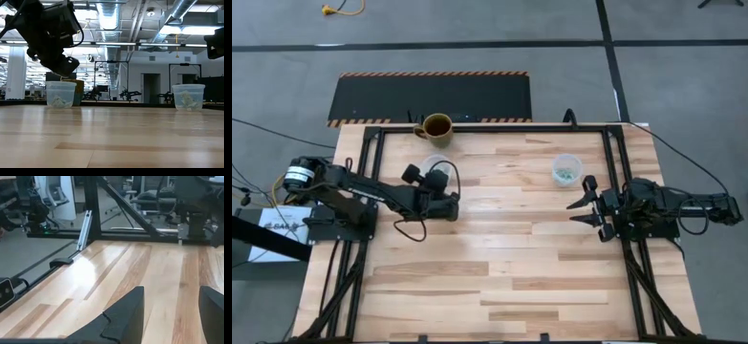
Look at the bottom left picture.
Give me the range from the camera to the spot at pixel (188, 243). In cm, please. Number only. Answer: 72.0
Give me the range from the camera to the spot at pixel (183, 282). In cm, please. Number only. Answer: 49.1
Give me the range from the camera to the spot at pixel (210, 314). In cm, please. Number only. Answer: 8.4
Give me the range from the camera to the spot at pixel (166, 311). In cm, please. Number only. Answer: 39.5
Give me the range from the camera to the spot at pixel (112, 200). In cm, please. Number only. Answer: 88.2
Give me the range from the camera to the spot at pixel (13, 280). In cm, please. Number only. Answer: 49.7
